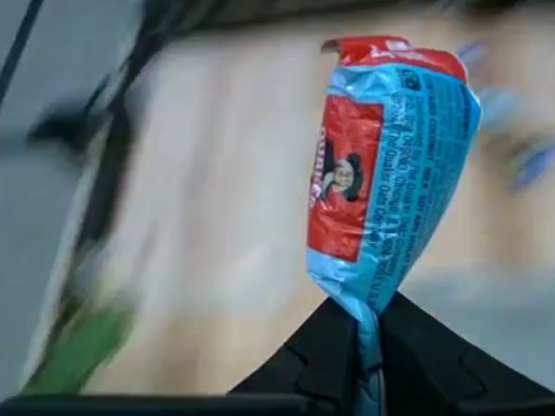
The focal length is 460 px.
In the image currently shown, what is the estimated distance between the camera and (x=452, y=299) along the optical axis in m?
0.31

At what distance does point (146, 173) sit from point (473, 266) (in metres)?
0.31

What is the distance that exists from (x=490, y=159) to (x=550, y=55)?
116 mm

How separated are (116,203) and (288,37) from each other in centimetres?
24.1

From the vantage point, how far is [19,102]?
206.7 centimetres

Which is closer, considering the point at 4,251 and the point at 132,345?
the point at 132,345

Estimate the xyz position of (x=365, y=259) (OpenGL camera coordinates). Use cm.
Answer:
(1.7, -1.0, -8.4)

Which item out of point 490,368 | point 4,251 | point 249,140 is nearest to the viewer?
point 490,368

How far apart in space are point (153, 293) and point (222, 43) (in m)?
0.28

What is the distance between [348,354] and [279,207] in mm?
322

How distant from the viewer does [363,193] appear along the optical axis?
8.3 centimetres

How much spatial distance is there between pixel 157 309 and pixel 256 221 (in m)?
0.11

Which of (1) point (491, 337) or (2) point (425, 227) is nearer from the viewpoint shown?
(2) point (425, 227)

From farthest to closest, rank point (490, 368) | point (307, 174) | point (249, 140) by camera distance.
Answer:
1. point (249, 140)
2. point (307, 174)
3. point (490, 368)

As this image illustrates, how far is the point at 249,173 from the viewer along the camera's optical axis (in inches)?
16.51

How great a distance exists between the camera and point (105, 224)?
44.6cm

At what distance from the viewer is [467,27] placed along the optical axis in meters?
0.42

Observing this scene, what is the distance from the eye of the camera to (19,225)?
1751 mm

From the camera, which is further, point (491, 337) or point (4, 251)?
point (4, 251)

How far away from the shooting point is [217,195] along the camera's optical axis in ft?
1.38

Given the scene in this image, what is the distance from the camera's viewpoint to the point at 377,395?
8.5cm

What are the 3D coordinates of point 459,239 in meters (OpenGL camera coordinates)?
(0.137, -0.024, -0.332)

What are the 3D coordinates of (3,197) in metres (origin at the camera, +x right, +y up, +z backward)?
(-1.029, 0.037, -1.841)
